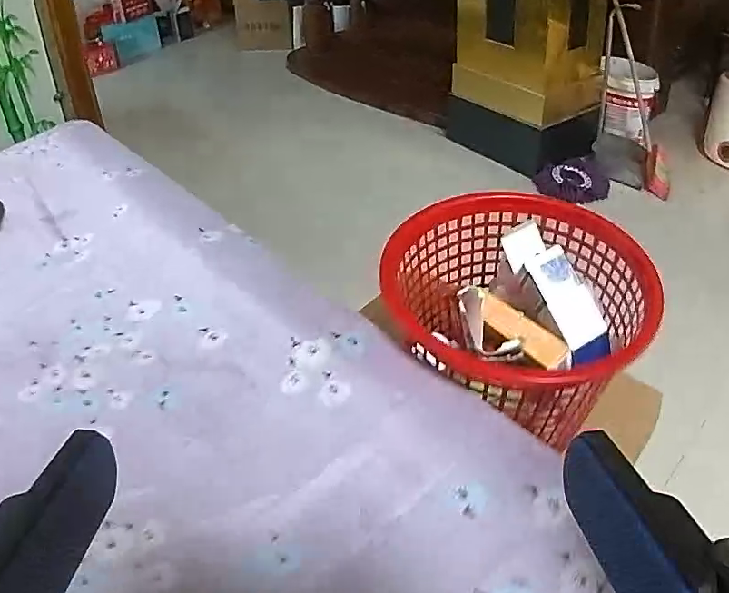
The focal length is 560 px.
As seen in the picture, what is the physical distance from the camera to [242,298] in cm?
41.4

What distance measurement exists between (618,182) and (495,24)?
0.762 meters

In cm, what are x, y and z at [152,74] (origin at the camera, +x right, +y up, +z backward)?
(-139.5, 146.4, -330.4)

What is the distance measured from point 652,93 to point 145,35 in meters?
3.470

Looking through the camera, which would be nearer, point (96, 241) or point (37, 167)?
point (96, 241)

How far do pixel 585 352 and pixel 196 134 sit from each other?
2.446 metres

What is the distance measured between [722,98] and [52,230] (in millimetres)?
2510

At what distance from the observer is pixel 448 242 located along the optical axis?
46.2 cm

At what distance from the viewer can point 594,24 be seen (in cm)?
181.0

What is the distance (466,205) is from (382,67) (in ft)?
8.073

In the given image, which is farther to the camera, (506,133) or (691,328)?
(506,133)

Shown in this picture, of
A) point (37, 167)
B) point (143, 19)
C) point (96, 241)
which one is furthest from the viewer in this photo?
point (143, 19)

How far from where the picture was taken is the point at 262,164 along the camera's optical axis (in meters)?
2.192

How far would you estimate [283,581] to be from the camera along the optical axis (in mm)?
250

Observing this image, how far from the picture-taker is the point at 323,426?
32.0 centimetres

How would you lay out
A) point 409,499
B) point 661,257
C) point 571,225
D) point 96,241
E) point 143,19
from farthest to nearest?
point 143,19 > point 661,257 > point 96,241 > point 571,225 > point 409,499

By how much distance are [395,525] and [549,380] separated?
0.120 m

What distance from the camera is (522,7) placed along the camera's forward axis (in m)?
1.686

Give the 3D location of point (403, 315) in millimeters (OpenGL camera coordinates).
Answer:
(25, -12, -355)

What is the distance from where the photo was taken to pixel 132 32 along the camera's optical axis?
3.558 metres

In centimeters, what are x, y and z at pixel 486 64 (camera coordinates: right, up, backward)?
(46.2, 86.4, -192.9)

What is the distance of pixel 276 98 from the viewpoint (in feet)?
8.986

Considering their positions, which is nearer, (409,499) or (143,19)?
(409,499)
